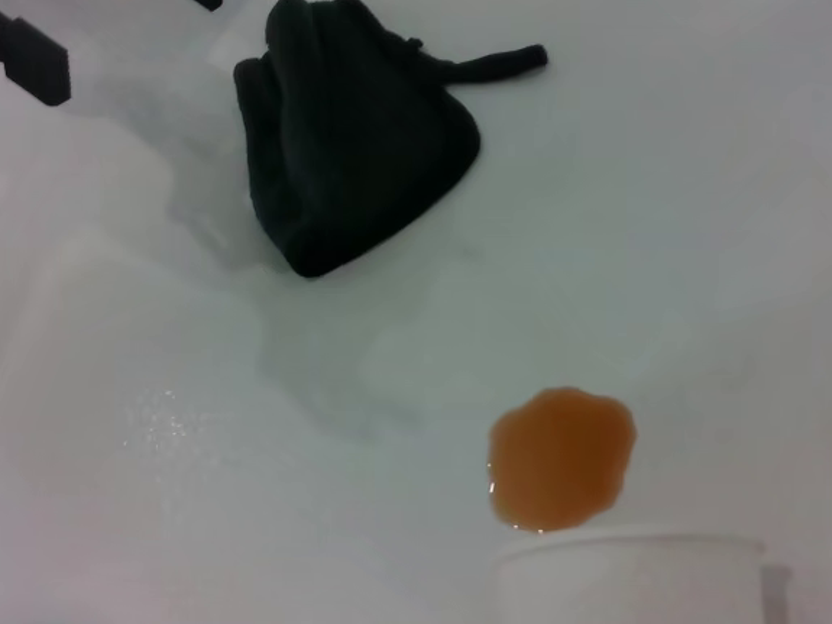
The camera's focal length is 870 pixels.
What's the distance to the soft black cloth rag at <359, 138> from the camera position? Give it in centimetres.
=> Approx. 35.6 centimetres.
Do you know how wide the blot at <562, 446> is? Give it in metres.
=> Approx. 0.045 metres.
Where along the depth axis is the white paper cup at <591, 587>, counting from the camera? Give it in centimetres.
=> Approx. 22.3 centimetres.
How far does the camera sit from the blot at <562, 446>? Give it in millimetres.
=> Approx. 287 millimetres.
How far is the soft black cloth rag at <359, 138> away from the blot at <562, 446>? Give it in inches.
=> Approx. 6.0 inches.
